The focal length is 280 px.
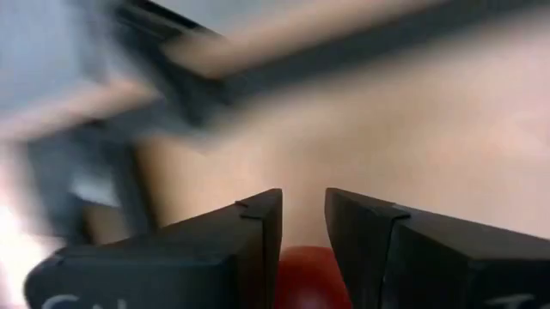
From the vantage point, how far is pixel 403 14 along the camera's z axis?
0.379 feet

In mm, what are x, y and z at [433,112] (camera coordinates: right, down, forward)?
(65, -19, 115)

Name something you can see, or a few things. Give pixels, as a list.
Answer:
- apple (310,279)

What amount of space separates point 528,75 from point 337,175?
0.08 meters

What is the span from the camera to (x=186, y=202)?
16.4 centimetres

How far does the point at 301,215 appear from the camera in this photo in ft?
0.47

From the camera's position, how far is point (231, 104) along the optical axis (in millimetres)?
148

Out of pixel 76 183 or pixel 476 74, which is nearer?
pixel 476 74

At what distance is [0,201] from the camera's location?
0.22 m

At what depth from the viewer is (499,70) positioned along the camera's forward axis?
107 mm

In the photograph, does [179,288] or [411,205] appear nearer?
[179,288]

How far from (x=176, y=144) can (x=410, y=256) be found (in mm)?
140

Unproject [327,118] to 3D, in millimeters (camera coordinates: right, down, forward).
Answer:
(24, -19, 130)

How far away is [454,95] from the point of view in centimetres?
11.2

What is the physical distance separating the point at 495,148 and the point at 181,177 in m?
0.15

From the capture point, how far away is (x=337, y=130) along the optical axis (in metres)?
0.13

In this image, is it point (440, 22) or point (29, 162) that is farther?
point (29, 162)
